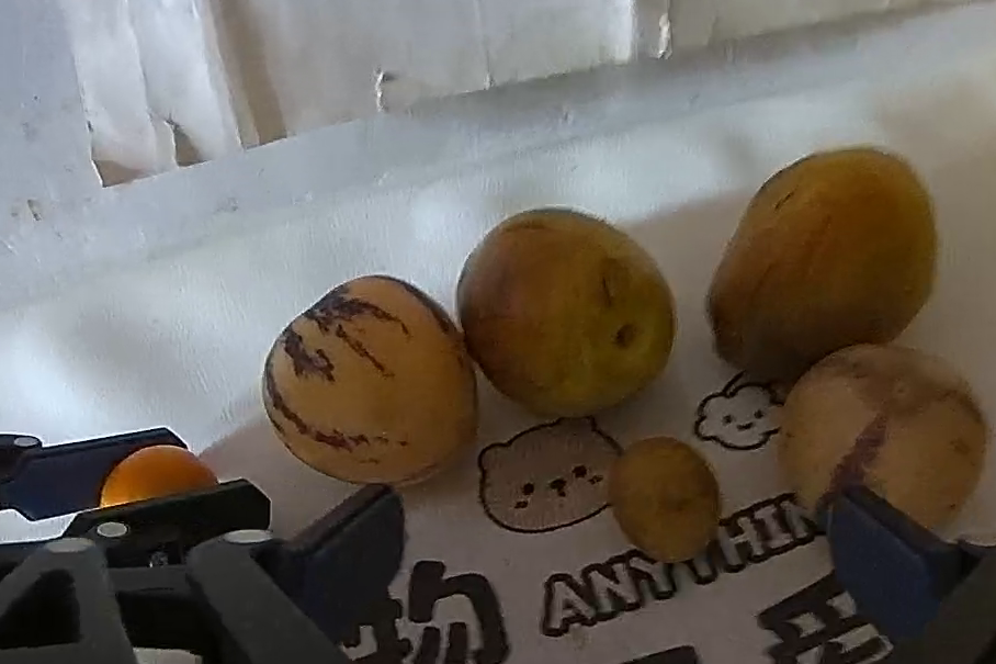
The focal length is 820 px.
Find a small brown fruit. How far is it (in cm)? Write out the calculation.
Location: (665, 496)
Endpoints: (637, 441), (696, 558)
Size in pixels = √((696 − 637)² + (558 − 441)²) = 131 px
Real size ≈ 3.1 cm
Depth = focal length × real size ÷ size in pixels = 820 × 3.1 ÷ 131 = 19.4 cm
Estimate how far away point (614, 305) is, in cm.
18.9
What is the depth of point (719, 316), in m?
0.218
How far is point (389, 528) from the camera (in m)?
0.124
